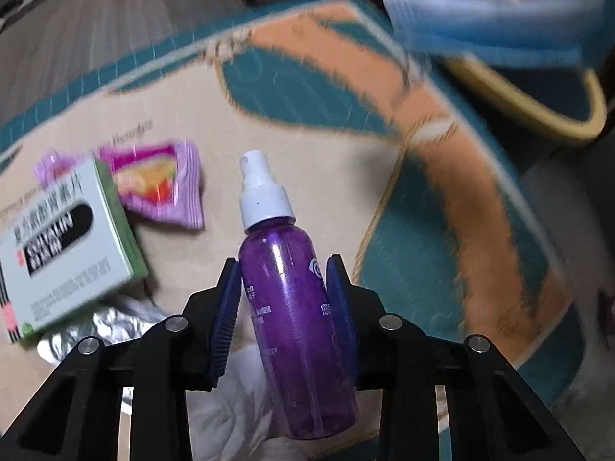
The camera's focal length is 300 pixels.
<question>Range to the purple bottle @ (313, 398)? Reply in plain English.</question>
<answer>Close to 0.089 m.</answer>
<question>how wide would u say the purple bottle @ (313, 398) is
Reply in plain English.</question>
<answer>About 0.030 m, judging by the image.</answer>
